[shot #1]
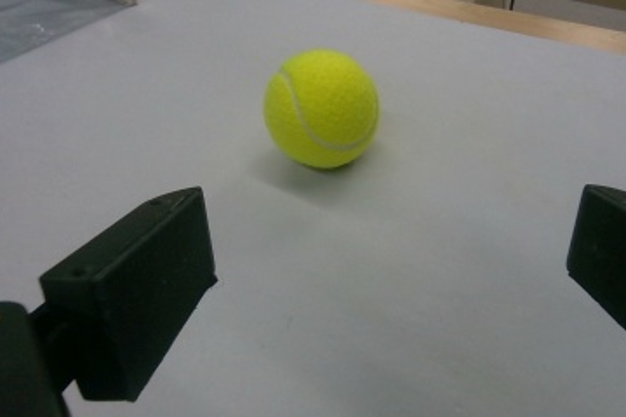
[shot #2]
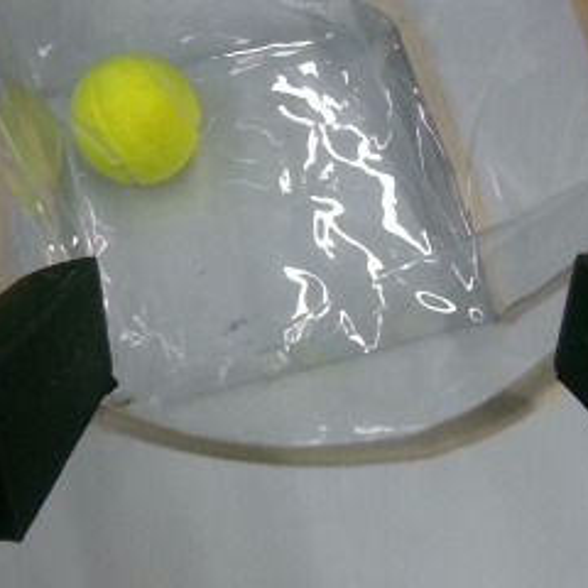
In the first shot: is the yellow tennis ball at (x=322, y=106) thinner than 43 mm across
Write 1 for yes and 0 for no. 0
